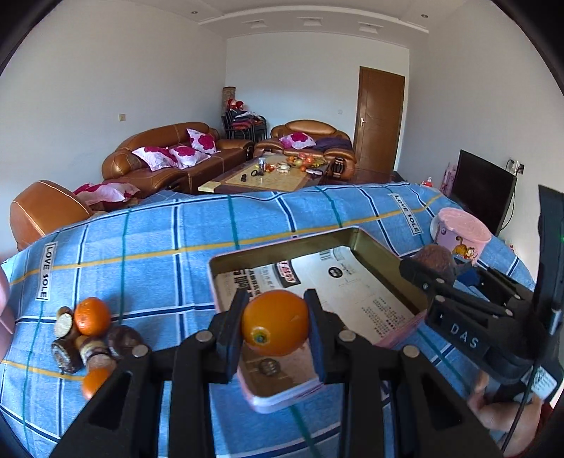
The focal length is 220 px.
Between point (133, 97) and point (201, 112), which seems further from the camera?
point (201, 112)

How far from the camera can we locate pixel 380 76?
109.79 inches

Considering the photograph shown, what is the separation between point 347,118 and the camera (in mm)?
3406

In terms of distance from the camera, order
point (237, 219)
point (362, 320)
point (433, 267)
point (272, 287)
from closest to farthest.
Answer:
point (433, 267), point (362, 320), point (272, 287), point (237, 219)

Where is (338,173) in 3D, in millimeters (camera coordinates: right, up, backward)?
(921, 983, -2946)

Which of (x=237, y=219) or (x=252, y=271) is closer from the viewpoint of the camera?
(x=252, y=271)

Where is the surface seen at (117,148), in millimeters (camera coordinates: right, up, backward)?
(-1780, 1043, -1784)

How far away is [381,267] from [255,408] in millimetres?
219

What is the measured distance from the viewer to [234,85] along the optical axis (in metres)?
3.44

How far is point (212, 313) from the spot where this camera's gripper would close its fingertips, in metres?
0.11

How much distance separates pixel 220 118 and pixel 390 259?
435.7cm

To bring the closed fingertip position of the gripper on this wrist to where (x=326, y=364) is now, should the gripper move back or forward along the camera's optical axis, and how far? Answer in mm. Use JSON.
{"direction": "back", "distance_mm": 63}

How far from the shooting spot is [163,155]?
180.7 centimetres

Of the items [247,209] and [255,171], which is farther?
[255,171]

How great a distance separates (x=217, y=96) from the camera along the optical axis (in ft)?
11.01

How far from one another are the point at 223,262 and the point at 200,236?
2.59 inches

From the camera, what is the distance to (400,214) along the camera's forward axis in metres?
0.34

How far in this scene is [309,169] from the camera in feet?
5.78

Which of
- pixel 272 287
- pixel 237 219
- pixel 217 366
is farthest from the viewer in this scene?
pixel 237 219

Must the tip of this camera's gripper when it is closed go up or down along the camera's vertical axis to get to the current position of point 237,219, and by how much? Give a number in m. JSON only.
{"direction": "up", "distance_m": 0.063}

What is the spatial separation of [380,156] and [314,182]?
3004 mm

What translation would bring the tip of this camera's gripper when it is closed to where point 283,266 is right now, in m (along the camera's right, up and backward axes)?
(0.010, 0.004, -0.131)

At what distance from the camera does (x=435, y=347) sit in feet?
0.53

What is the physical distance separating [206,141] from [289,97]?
1.96m

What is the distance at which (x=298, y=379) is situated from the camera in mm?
153

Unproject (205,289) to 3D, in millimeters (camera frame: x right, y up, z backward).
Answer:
(-80, -56, -233)

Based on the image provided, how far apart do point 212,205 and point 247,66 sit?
4477 millimetres
